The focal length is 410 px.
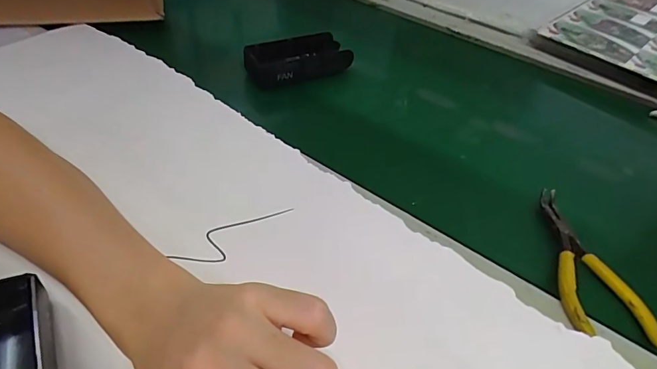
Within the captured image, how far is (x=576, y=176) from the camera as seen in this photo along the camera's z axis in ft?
1.16

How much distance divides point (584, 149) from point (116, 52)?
0.44 meters

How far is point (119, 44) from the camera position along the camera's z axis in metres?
0.40

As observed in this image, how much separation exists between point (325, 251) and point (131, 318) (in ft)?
0.39

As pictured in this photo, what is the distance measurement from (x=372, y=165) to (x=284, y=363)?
29.5 centimetres

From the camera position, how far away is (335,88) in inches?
16.39

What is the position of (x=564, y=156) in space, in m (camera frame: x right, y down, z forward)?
(0.202, -0.024, 0.369)

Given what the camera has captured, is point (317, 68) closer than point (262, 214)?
No

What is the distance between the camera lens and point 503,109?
404mm

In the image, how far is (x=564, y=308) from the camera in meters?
0.26

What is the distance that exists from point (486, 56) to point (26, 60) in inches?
18.87

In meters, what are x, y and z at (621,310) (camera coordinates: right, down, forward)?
(0.182, 0.079, 0.270)

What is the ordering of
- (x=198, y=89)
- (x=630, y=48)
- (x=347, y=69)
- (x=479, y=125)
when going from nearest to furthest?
(x=198, y=89) → (x=479, y=125) → (x=347, y=69) → (x=630, y=48)

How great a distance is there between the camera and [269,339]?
0.497ft

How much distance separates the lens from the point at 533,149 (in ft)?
1.22

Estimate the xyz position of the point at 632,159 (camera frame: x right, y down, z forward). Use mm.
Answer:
(267, -22, 382)

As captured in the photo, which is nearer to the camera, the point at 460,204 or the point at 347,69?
the point at 460,204

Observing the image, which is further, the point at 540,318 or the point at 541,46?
the point at 541,46

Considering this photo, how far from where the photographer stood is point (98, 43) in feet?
1.31

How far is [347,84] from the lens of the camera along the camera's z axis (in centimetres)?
42.6

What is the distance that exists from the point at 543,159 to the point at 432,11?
26.9 cm

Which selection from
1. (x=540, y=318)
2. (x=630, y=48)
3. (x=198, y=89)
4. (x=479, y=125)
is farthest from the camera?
(x=630, y=48)
